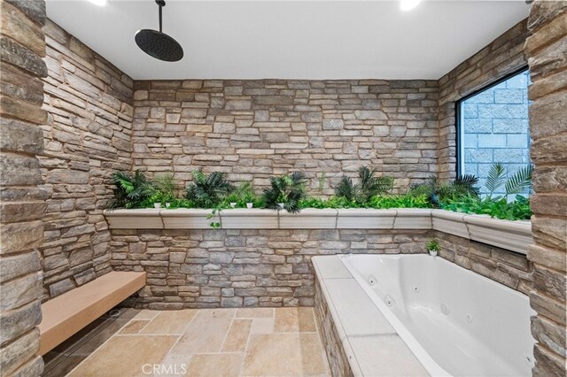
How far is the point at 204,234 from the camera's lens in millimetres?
2307

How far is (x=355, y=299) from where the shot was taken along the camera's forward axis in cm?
145

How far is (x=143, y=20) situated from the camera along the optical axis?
177cm

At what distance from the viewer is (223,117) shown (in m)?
2.68

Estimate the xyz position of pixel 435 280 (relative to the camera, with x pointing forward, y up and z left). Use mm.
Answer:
(2115, -925, -1517)

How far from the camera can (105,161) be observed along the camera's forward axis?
7.49 ft

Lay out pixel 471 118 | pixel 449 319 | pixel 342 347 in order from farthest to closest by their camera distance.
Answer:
1. pixel 471 118
2. pixel 449 319
3. pixel 342 347

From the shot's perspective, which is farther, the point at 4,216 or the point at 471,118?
the point at 471,118

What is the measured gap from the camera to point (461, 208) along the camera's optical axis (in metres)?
2.06

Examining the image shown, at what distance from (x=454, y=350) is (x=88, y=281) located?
326 centimetres

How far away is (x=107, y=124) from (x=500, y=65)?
393 centimetres

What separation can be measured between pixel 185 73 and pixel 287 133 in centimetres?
140

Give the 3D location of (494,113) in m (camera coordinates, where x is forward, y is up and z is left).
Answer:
(2.19, 0.77, -2.18)

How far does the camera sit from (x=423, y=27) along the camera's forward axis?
1.83 m

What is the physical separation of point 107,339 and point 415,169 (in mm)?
3711

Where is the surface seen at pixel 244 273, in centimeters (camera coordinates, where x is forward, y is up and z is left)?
(231, -93, 42)

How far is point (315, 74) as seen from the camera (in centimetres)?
255

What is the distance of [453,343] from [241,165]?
2.65 metres

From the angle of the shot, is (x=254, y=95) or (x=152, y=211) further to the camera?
(x=254, y=95)

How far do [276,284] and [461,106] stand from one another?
3.04 metres

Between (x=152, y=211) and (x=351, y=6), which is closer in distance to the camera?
(x=351, y=6)

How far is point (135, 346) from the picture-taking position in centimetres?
179

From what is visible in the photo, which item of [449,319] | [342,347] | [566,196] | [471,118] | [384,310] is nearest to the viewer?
[566,196]
